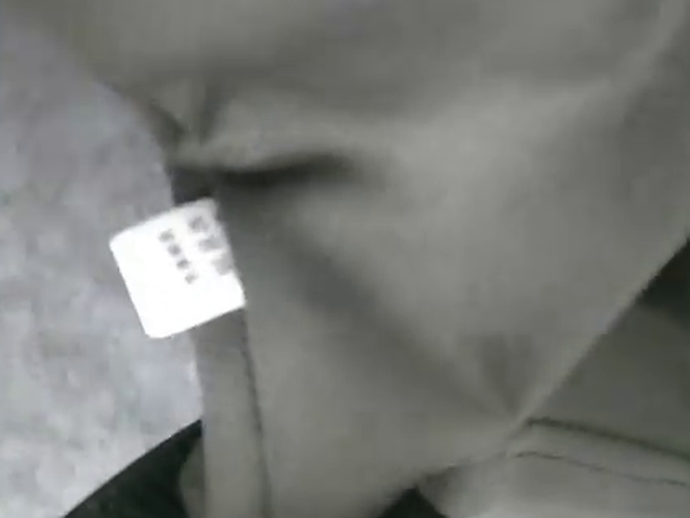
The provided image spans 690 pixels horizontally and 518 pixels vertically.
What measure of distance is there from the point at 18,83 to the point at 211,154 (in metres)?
0.027

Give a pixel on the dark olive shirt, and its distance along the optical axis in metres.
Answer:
[428,246], 0.099 metres

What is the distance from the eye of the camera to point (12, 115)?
0.098 m

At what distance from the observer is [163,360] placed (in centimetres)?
11.6

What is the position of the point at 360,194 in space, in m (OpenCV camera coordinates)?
(0.002, -0.008, 0.096)

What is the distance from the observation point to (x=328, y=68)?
0.296ft

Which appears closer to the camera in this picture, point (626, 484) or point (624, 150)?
point (624, 150)

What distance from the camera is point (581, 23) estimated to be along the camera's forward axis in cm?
8.8

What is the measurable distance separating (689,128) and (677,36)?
1.2 cm

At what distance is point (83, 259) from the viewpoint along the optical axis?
0.355 ft

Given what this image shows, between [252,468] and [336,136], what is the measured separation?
5.0cm

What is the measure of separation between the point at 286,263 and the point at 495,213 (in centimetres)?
2.9

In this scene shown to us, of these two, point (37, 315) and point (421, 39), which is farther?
point (37, 315)

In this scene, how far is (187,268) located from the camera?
3.92 inches

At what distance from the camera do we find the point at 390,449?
0.108m

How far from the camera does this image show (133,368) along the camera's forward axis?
117mm

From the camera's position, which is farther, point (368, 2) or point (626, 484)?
point (626, 484)

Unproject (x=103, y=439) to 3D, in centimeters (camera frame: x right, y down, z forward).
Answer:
(-4.2, 3.2, 12.4)
